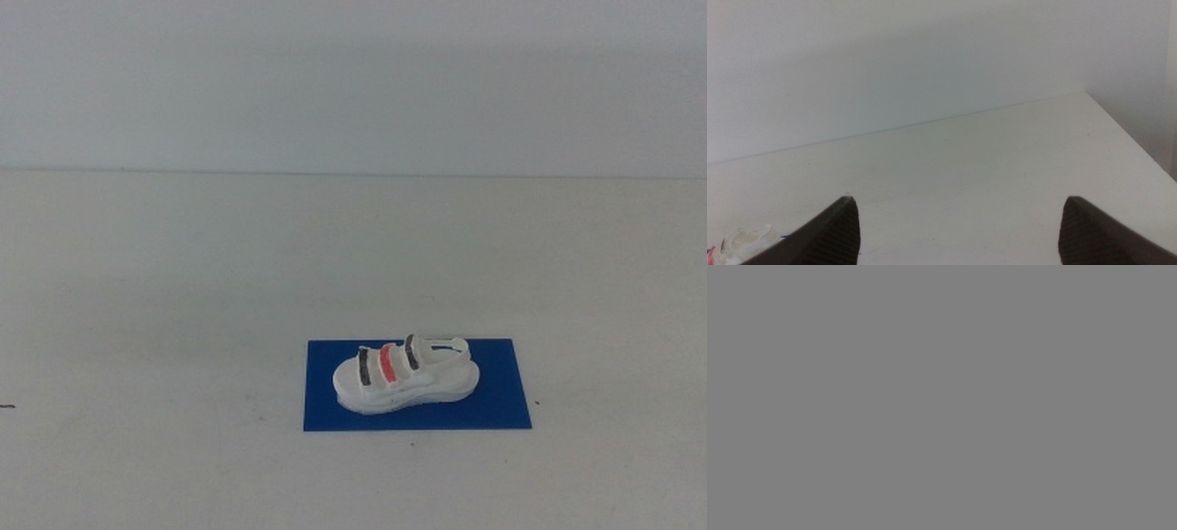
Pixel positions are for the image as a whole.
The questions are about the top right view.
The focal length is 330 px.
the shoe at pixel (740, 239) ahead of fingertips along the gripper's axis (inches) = 9
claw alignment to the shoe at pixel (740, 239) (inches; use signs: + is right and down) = (-10, 7)
